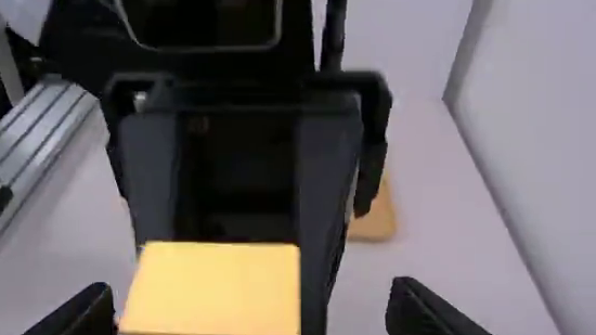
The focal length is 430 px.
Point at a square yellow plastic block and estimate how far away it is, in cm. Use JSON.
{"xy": [219, 300], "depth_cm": 7.8}
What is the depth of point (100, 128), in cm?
75.4
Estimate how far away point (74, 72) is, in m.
0.231
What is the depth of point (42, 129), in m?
0.700
